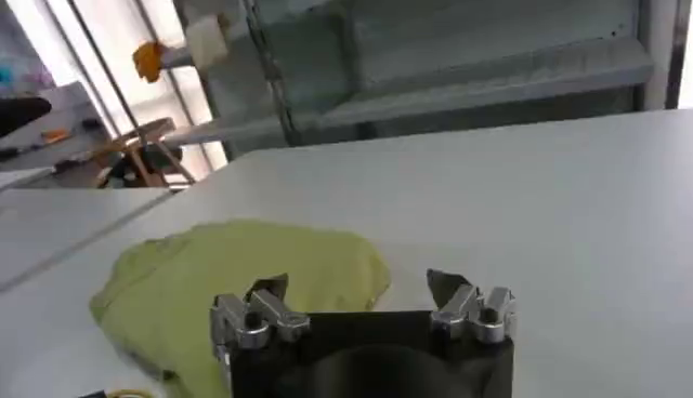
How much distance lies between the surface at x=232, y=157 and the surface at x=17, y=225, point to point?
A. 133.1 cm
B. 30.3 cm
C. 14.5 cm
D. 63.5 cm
A

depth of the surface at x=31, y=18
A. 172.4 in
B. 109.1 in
B

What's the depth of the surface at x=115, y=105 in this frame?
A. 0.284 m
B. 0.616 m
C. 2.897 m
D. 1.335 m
C

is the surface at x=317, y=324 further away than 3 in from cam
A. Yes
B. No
A

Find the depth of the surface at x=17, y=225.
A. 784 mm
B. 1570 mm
A

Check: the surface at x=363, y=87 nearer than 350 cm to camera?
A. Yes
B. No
A

